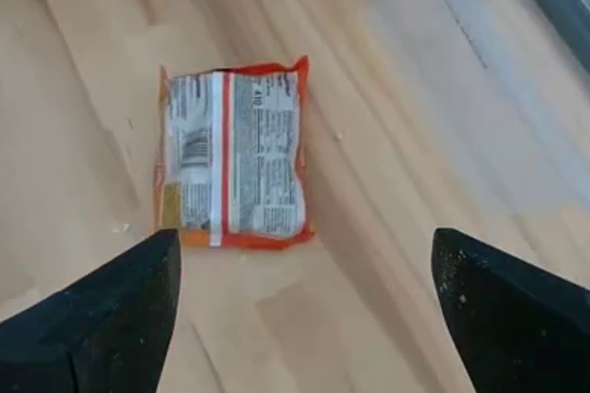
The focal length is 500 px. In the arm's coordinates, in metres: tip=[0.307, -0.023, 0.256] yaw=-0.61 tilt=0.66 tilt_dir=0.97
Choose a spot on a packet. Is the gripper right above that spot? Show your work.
Packet: pixel (231, 169)
Going straight down, the gripper lands at: (281, 295)
Offset right in the picture ≈ -0.037 m
Offset up in the picture ≈ 0.085 m
Picture right, in the arm's axes = (cos(yaw), sin(yaw)) = (cos(-0.61), sin(-0.61)) = (0.820, -0.573)
Picture up, in the arm's axes = (-sin(yaw), cos(yaw)) = (0.573, 0.820)
Move = offset right × picture right + offset up × picture up = -0.037 × (0.820, -0.573) + 0.085 × (0.573, 0.820) = (0.018, 0.091) m
Target = tip + move = (0.307, -0.023) + (0.018, 0.091) = (0.325, 0.068) m
Distance to move = √(0.018² + 0.091²) = 0.093 m
Lined up (within 0.02 m)? 0.093 ≥ 0.02, so no
